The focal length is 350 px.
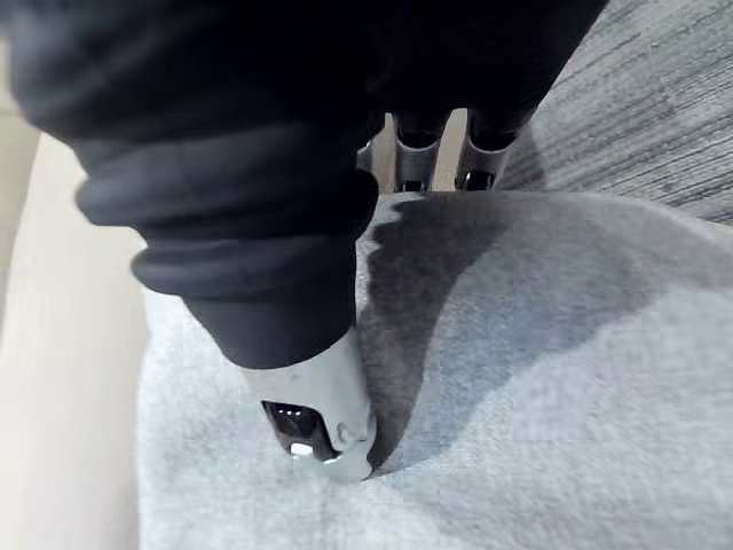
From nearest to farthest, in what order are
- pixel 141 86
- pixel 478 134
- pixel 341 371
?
1. pixel 141 86
2. pixel 341 371
3. pixel 478 134

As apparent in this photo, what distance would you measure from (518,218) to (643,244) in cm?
3.7

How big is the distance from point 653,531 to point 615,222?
88mm

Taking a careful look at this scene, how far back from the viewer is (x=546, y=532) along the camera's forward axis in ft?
0.23

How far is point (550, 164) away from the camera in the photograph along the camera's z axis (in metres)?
0.34

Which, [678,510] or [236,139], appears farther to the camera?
[678,510]

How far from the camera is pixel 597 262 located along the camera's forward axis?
10.3 cm

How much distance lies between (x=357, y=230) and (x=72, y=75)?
0.04 m

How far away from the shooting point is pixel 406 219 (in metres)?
0.12

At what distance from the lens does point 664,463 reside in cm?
7.5

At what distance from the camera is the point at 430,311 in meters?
0.10

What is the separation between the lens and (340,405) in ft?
0.22

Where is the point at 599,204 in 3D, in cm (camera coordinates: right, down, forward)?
(8.5, -3.0, 12.2)

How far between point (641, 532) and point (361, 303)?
3.10 inches

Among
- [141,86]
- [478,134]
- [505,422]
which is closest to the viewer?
[141,86]

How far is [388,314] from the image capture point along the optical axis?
98 mm

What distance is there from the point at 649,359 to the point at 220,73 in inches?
4.38

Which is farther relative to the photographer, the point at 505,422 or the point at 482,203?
the point at 482,203

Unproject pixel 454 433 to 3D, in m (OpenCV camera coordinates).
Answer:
(0.024, 0.036, 0.085)

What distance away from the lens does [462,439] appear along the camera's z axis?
0.278ft

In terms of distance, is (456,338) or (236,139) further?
(456,338)

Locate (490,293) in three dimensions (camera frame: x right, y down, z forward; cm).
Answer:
(4.0, 0.2, 10.3)

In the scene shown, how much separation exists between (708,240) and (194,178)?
133 mm
